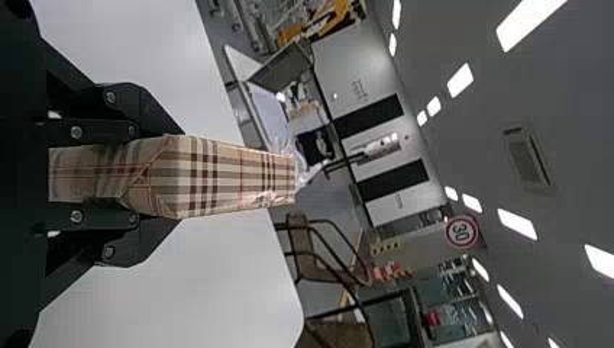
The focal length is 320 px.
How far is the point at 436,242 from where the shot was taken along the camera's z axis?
25.477 feet

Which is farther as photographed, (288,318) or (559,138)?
(559,138)

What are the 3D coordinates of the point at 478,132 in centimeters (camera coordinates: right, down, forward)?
(277.4, -66.3, 521.0)

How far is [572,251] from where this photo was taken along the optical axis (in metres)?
3.593

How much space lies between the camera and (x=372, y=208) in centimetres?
1085.4

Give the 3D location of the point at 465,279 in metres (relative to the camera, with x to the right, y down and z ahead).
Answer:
(5.025, 3.490, 10.226)

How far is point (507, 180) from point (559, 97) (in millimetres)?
2223

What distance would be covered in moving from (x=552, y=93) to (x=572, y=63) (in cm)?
43.8

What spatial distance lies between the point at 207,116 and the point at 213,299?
305mm

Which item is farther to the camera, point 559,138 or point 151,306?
point 559,138

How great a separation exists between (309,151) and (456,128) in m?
5.609

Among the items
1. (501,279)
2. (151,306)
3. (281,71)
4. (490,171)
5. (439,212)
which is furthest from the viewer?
(439,212)

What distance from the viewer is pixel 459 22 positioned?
168.80 inches

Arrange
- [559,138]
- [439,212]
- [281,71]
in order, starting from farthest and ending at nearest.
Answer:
1. [439,212]
2. [559,138]
3. [281,71]

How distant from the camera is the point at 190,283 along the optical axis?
0.370 metres

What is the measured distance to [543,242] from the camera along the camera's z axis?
4.266 m

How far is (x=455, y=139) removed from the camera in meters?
6.801

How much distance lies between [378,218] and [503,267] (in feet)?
14.745

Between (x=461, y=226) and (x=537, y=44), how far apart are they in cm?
264.5

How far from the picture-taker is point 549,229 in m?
3.948

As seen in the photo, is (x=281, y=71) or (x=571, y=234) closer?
(x=281, y=71)

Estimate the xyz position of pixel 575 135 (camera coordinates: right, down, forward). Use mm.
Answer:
(2329, -326, 2753)

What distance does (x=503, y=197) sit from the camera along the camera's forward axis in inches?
203.26
